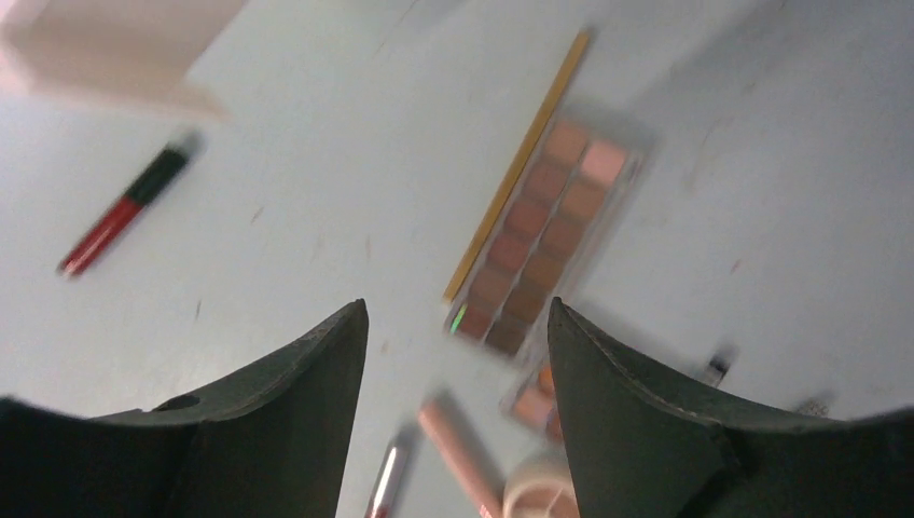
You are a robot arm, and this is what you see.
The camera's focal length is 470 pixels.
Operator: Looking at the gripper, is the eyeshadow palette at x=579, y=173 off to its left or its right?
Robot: Right.
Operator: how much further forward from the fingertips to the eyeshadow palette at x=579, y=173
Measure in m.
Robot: 0.104 meters.
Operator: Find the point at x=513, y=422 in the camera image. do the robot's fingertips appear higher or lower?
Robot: Higher.
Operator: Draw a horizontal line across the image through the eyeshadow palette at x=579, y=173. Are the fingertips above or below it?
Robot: Below.
